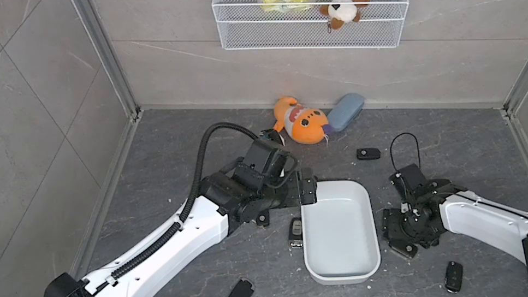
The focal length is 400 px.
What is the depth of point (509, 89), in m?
1.23
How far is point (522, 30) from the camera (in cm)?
106.0
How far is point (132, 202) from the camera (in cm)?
102.5
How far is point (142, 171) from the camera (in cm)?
108.9
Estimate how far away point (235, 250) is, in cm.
93.9
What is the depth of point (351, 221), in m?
0.98
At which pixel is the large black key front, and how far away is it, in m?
(240, 294), 0.866 m
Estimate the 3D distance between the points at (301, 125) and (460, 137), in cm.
47.6
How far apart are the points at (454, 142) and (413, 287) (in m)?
0.47
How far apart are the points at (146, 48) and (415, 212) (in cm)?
84.6
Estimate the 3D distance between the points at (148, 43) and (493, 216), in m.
0.95
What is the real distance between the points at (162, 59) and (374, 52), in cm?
59.9
